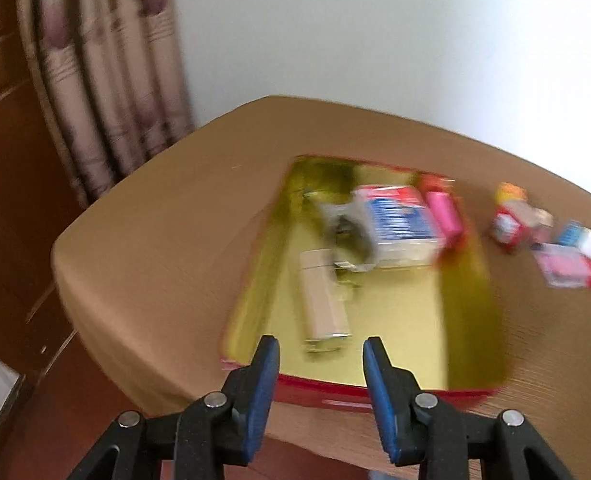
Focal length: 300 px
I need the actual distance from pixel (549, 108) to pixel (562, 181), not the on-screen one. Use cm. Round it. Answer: 15
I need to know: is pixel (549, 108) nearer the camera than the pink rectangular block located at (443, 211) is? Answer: Nope
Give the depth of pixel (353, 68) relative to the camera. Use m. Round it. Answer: 0.55
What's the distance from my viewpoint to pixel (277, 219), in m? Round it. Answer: 0.27
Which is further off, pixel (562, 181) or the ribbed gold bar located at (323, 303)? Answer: pixel (562, 181)
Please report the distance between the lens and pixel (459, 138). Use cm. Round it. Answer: 49
